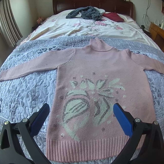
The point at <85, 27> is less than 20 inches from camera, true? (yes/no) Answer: no
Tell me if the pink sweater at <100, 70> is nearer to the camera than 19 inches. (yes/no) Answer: yes
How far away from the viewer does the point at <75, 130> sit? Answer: about 7.8 inches
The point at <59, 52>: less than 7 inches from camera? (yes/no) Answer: no
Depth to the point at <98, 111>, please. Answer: about 9.2 inches
